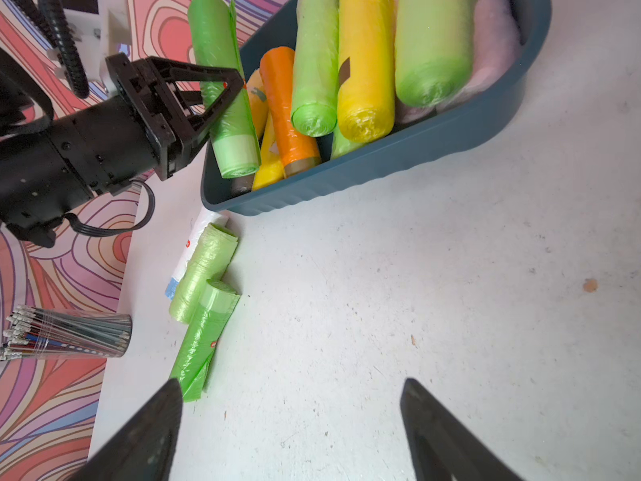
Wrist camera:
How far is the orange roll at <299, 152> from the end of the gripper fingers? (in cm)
24.1

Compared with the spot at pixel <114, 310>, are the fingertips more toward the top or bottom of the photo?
bottom

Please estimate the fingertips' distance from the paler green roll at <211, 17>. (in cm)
29.1

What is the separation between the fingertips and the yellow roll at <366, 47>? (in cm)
24.0

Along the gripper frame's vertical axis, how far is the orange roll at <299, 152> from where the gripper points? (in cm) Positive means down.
-3.6

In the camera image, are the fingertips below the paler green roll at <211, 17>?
yes

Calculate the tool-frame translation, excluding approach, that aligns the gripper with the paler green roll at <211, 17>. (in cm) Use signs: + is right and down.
-7.4, -14.7

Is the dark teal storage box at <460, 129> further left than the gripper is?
no

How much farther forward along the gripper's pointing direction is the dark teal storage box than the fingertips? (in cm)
13.5

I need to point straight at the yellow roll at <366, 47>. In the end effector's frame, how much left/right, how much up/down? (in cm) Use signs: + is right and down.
6.0, -12.1

